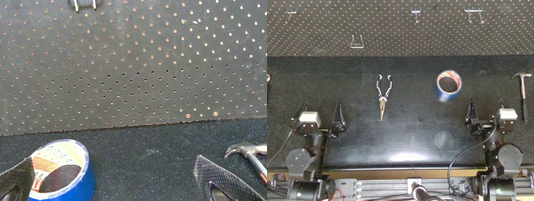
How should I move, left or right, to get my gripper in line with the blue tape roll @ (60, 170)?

left

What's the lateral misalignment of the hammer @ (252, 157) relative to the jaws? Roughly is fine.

right: 19 centimeters

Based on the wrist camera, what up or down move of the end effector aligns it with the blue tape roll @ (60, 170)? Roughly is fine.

down: 15 centimeters

